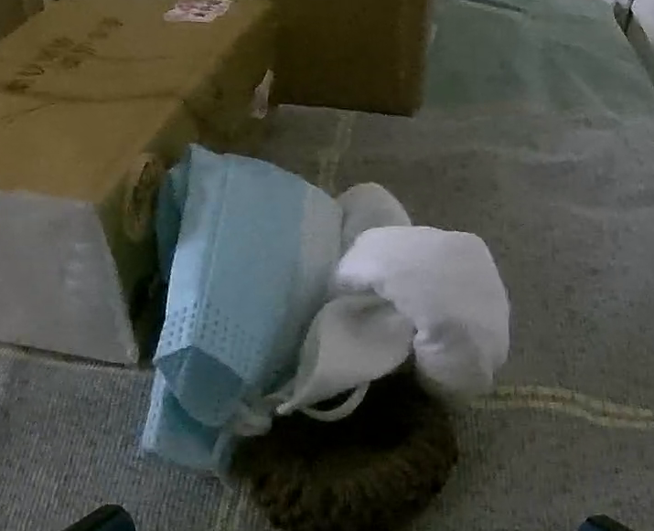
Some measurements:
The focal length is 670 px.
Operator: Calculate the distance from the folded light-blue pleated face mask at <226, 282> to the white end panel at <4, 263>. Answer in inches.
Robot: 3
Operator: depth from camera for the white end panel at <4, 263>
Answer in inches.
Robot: 7
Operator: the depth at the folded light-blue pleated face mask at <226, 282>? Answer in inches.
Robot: 6
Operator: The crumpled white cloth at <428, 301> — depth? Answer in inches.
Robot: 6
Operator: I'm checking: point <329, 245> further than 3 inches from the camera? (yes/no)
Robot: Yes
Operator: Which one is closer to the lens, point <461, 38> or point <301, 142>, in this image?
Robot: point <301, 142>
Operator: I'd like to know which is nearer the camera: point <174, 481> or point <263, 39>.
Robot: point <174, 481>
